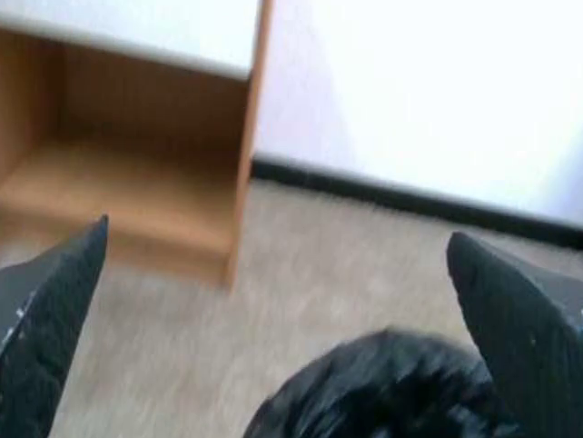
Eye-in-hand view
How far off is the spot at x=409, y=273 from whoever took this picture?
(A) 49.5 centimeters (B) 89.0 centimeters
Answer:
B
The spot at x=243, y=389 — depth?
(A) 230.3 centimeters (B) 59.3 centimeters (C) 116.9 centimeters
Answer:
B
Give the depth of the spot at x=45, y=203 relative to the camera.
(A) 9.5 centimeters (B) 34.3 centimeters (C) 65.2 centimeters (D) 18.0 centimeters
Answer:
C
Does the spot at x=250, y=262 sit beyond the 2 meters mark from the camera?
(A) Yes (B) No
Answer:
B
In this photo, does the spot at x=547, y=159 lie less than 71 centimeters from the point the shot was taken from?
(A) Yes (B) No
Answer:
B
